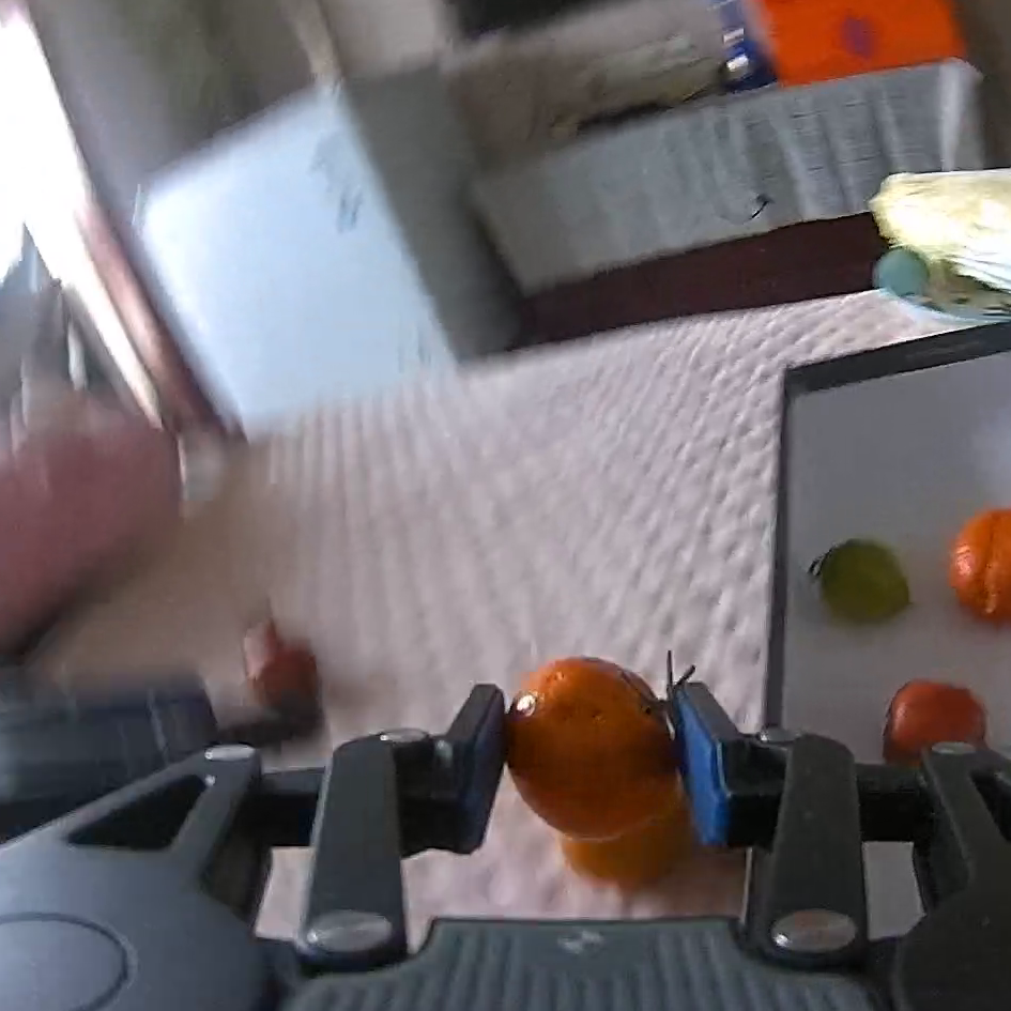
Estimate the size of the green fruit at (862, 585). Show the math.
True span ≈ 3.0 cm
Edge pixels: (841, 542), (880, 621)
Span in the image = √((880 - 841)² + (621 - 542)²) = 88 px
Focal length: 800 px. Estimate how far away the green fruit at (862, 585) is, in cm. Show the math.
Depth = focal length × true span / span in the image = 800 × 3.0 / 88 = 27.3 cm
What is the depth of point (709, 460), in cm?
40.4
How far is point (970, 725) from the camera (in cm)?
18.7
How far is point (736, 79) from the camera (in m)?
1.74
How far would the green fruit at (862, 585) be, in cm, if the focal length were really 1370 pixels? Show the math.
Depth = focal length × true span / span in the image = 1370 × 3.0 / 88 = 46.7 cm
